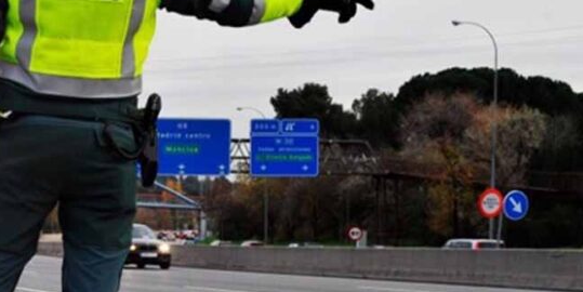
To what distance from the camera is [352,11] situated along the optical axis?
4.59m

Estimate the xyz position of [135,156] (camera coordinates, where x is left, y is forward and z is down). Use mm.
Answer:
(476, 3931, 32)

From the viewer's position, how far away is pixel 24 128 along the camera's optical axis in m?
3.81

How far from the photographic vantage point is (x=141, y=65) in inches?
161

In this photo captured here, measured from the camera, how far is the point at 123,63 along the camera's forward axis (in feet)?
13.1

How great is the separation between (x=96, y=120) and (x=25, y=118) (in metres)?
0.22

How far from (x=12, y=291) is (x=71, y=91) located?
0.65 meters

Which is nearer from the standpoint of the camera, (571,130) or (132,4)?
(132,4)

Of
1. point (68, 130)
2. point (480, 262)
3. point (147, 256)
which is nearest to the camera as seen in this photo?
point (68, 130)

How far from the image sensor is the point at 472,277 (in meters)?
25.0

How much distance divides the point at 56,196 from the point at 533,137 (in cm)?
7776

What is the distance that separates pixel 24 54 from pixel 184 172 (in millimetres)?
36625

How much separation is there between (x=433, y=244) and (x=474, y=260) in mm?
52932

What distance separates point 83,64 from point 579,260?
61.8ft

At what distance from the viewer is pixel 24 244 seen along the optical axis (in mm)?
3871

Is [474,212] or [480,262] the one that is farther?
[474,212]

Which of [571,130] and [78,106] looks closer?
[78,106]

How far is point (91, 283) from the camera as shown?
3.91 metres

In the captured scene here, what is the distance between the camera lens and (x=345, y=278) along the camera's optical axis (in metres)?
27.2

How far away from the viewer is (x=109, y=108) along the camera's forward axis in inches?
155

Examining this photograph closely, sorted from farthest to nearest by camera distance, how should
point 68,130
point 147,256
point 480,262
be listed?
point 147,256
point 480,262
point 68,130

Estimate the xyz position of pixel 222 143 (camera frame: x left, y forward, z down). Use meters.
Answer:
(2.18, 40.58, -0.08)

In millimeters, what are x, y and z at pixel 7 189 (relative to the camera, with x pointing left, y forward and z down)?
(846, 3800, 131)
